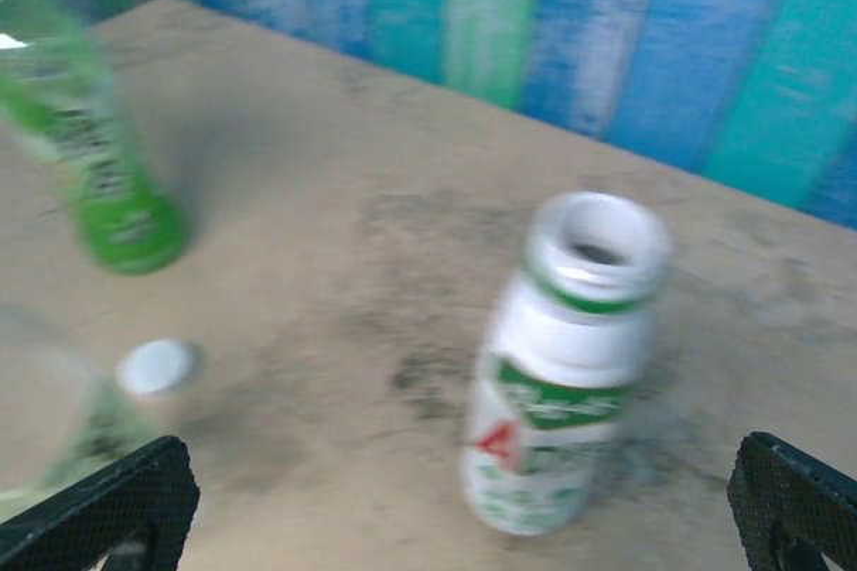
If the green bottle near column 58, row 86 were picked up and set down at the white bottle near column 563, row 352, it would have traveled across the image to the right.
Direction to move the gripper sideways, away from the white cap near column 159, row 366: right.
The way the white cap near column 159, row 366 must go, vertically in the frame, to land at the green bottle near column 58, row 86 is up.
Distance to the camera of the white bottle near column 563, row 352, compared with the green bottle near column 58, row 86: closer.
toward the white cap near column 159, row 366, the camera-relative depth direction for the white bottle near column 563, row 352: farther
